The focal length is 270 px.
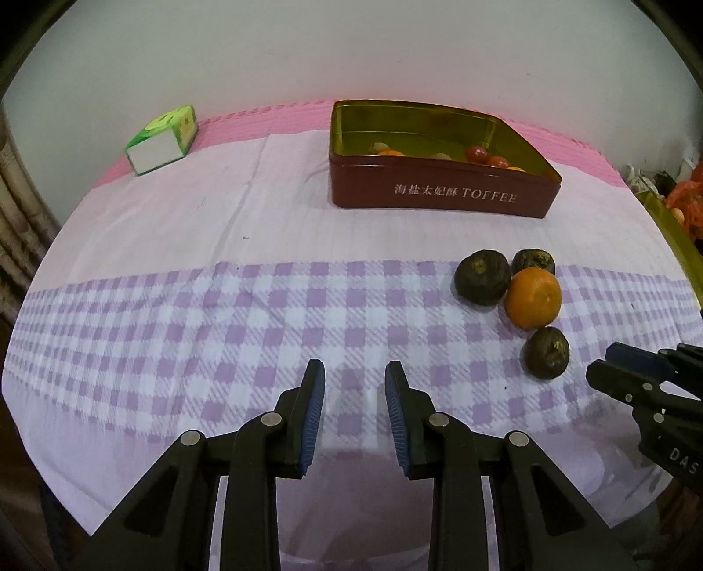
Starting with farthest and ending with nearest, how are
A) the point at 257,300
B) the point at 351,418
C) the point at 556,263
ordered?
1. the point at 556,263
2. the point at 257,300
3. the point at 351,418

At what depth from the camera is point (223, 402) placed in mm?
137

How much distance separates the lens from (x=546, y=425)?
12.5cm

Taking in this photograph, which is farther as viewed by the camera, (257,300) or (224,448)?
(257,300)

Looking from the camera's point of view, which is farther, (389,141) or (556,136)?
(556,136)

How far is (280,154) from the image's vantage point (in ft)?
0.957

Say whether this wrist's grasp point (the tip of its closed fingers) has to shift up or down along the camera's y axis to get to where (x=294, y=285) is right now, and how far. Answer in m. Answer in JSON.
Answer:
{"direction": "up", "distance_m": 0.042}

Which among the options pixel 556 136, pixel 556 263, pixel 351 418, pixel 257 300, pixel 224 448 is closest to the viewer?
pixel 224 448

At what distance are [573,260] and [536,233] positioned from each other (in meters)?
0.048

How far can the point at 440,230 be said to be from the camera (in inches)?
8.42

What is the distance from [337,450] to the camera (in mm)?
126

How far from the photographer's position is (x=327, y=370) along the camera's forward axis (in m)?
0.152

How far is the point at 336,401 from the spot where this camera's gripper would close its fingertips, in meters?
0.027

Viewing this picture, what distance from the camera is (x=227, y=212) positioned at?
230mm

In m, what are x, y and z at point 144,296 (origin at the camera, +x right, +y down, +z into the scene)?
(-0.175, 0.000, 0.178)

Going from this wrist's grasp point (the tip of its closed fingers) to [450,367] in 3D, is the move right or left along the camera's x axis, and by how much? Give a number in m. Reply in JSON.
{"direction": "right", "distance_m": 0.059}

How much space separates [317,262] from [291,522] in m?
0.170

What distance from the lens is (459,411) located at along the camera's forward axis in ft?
0.448

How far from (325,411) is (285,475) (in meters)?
0.075

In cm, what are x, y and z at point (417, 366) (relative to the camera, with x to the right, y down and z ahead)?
(3.8, 4.1, 15.2)

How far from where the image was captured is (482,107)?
0.402 metres

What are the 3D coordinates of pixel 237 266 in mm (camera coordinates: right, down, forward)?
(-88, -23, 192)

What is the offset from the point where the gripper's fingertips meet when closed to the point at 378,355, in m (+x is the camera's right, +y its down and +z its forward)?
(0.016, 0.000, 0.026)

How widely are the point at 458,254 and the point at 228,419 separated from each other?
0.198 metres

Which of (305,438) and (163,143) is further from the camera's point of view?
(163,143)

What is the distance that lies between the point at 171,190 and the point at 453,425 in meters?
0.364

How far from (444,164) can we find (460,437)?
197 mm
